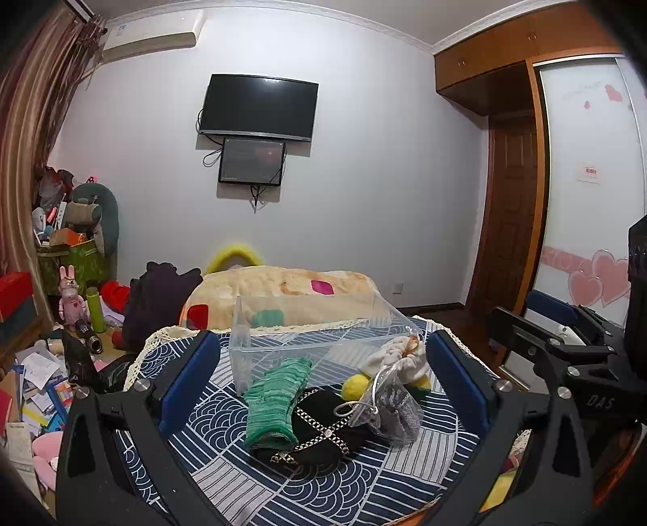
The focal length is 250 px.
Find a blue-and-white patterned cloth. Give the pixel, then the depth in meters.

(227, 421), 0.228 meters

Camera-to-point at (193, 75) range?

1.166 meters.

Measure the straight-line distance from the point at (271, 187) to the green knitted cloth seen at (275, 405).

1.514 meters.

Determine whether the point at (397, 116) is positioned at a distance of less than 3.8 meters from the camera. Answer yes or no.

Yes.

